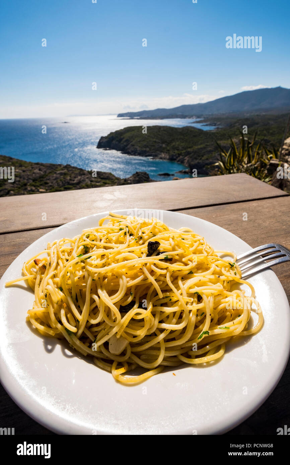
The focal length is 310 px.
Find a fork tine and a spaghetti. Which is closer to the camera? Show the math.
Fork tine: at (258, 250), depth ~ 29.9 cm
Spaghetti: at (138, 296), depth ~ 26.9 cm
Compare the depths: 26.9 < 29.9
Closer: spaghetti
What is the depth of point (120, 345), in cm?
23.6
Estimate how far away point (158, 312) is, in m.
0.258
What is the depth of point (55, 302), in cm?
25.9
